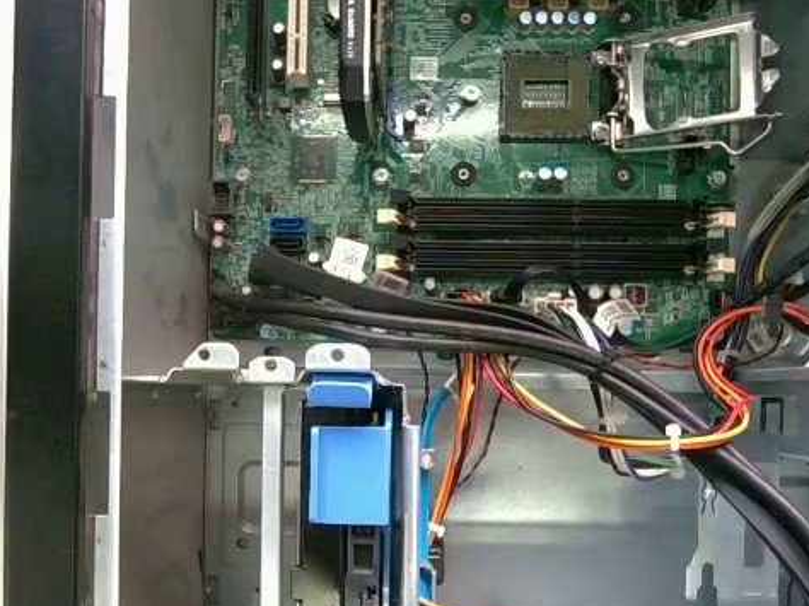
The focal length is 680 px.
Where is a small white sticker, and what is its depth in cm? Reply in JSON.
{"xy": [347, 260], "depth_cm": 25.5}
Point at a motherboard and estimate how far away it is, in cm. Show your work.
Location: (419, 120)
Opposite edges: (213, 132), (730, 160)
Apparent span = sqrt((730 - 213)^2 + (160 - 132)^2) = 518 px
Actual span ≈ 24.7 cm
Depth = focal length * actual span / apparent span = 680 * 24.7 / 518 = 32.4 cm
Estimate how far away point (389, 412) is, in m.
0.19
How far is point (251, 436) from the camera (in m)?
0.34
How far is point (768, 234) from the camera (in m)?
0.30
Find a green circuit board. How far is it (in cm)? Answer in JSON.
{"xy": [289, 159], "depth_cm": 32.6}
